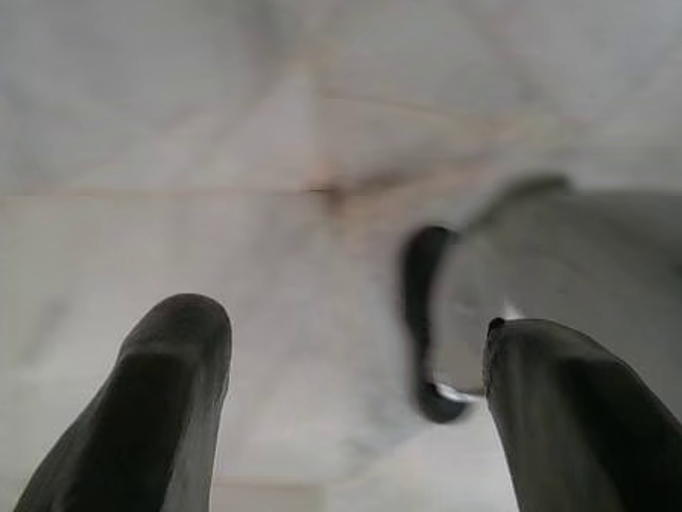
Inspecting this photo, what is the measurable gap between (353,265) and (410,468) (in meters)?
0.230

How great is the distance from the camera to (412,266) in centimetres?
63.1

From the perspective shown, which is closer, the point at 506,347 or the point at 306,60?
the point at 506,347

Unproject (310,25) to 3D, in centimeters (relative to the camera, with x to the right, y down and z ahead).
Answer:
(-3.0, -22.8, 61.5)

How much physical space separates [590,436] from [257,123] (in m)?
0.592

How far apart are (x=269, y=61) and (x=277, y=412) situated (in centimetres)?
36.9

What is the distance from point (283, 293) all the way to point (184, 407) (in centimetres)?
58.3

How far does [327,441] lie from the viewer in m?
0.666

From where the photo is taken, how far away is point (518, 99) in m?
0.612

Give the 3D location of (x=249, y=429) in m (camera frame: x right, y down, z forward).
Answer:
(-0.100, 0.191, 0.669)

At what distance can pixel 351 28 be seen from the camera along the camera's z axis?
0.612 m

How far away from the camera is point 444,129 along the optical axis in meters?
0.618

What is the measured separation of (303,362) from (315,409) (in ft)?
0.178

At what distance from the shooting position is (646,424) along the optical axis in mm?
69

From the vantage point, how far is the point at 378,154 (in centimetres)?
62.4

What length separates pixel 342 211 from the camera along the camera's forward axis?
632 mm

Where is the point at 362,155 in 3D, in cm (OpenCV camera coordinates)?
(2.2, -10.0, 62.5)

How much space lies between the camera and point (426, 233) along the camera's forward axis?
0.626 meters

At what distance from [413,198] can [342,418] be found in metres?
0.246

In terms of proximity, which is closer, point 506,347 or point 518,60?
point 506,347

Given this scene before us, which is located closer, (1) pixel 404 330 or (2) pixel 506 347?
(2) pixel 506 347
